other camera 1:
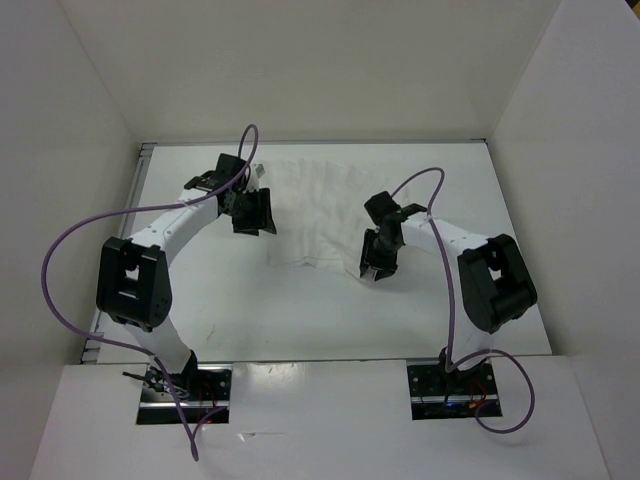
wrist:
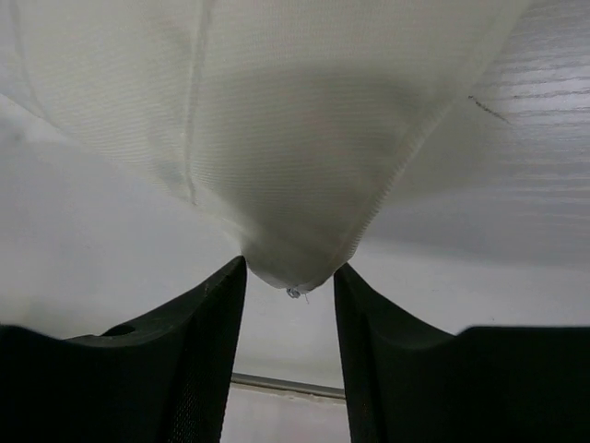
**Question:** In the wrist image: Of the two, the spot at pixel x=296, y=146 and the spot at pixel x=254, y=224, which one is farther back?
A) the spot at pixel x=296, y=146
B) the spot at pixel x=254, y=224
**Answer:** B

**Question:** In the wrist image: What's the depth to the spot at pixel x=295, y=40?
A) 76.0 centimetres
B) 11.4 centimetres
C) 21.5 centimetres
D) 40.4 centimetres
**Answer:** B

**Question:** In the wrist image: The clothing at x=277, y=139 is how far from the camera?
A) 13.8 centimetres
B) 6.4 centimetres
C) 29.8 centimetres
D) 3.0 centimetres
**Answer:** A

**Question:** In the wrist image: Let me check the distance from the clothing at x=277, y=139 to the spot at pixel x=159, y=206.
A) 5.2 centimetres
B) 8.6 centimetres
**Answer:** B

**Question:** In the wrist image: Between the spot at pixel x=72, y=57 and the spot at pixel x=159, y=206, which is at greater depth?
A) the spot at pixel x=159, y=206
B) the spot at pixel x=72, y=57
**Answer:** A

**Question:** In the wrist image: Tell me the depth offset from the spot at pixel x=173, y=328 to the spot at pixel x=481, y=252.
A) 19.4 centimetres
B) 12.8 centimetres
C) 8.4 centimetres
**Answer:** C

